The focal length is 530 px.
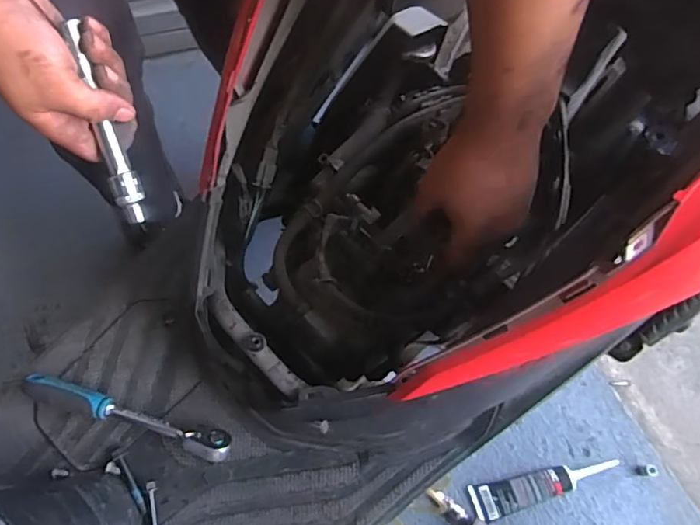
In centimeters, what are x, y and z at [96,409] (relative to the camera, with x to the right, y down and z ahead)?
(-27.3, 15.8, 55.1)

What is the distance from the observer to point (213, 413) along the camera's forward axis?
1.896 ft

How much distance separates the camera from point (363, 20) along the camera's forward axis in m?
0.483

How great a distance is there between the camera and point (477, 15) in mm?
361

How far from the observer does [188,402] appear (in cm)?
58.0

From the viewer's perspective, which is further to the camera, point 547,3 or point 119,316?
point 119,316

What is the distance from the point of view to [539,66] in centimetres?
35.1

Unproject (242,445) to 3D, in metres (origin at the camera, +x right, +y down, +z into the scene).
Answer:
(-0.118, 0.199, 0.567)

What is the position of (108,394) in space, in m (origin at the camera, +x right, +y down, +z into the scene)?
(-0.272, 0.149, 0.576)

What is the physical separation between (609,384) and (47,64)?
3.107ft

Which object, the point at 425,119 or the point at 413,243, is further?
the point at 425,119

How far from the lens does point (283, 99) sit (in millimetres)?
503

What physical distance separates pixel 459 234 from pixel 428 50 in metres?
0.269

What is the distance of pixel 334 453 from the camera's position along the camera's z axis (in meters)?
0.559

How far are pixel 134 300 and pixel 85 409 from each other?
13.2 centimetres

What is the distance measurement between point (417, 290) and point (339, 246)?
8.5 cm

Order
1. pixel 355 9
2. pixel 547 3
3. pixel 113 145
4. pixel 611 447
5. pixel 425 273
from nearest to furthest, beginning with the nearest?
1. pixel 547 3
2. pixel 113 145
3. pixel 355 9
4. pixel 425 273
5. pixel 611 447

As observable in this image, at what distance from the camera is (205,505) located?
1.808 feet

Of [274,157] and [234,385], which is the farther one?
[234,385]

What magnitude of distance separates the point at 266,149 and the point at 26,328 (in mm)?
644

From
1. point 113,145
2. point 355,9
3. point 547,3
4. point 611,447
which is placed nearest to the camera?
point 547,3

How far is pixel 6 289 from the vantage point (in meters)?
0.901

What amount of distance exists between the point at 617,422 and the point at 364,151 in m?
0.683
